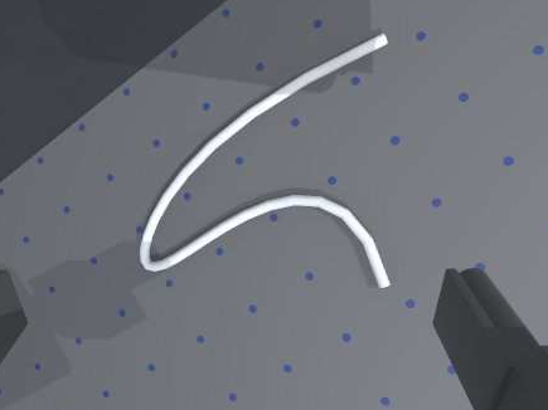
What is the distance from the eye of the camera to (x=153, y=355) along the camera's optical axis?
22.0cm

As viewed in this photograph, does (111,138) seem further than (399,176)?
Yes

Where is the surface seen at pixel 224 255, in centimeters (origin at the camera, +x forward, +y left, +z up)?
(21.1, 2.5, -2.6)

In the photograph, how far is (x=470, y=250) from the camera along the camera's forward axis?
0.611 feet

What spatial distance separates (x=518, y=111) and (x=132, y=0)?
19.6 cm

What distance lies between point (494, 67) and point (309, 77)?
0.258ft

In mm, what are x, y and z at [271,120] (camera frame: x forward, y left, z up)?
(206, 1, 41)

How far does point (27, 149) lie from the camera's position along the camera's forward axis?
0.788ft

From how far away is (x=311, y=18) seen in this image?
0.202m

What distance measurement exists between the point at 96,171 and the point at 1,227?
0.072 m

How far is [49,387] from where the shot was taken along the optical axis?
9.24 inches

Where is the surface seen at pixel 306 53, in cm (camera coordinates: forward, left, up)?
(20.3, -1.5, 7.2)

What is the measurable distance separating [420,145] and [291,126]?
59 millimetres

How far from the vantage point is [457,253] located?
187 millimetres

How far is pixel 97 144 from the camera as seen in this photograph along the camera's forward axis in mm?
228

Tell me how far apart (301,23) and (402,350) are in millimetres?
160

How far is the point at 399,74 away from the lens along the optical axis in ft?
0.634

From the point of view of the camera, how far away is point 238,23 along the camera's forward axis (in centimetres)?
21.0
